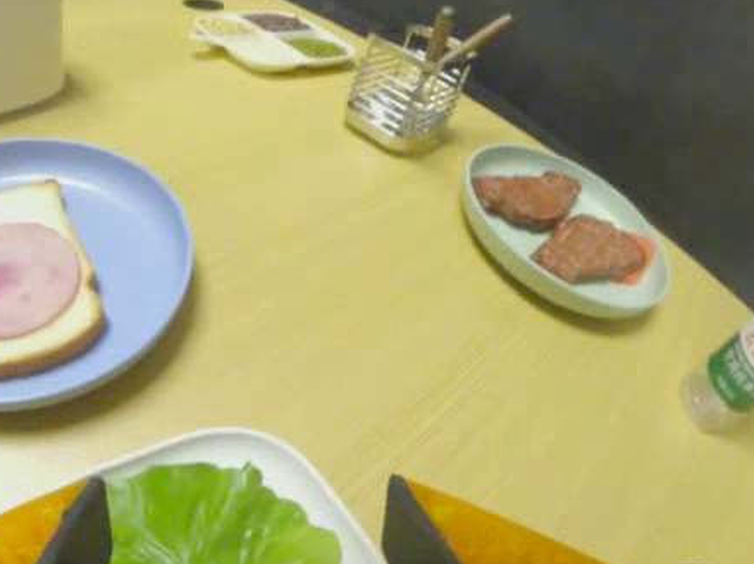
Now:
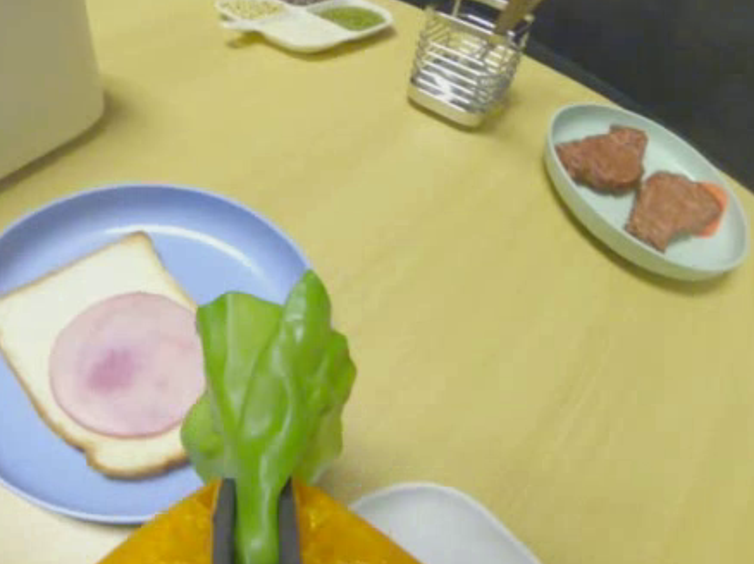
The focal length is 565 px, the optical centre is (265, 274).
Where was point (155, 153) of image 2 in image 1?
[98, 128]
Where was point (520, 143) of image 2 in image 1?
[443, 173]
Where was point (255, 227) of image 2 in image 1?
[153, 190]
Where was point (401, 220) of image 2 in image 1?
[302, 215]
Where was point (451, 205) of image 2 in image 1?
[356, 210]
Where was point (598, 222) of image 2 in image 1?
[502, 248]
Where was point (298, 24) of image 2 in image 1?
[261, 46]
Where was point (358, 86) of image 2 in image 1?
[302, 105]
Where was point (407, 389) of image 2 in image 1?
[260, 355]
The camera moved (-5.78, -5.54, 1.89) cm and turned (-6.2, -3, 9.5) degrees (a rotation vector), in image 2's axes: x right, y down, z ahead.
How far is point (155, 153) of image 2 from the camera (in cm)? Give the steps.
Same point in image 1: (98, 128)
Lens distortion: too large to triangulate
Depth by eye ≈ 40.7 cm
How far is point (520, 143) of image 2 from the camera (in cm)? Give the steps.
Same point in image 1: (443, 173)
Lens distortion: too large to triangulate
Depth by eye ≈ 44.1 cm
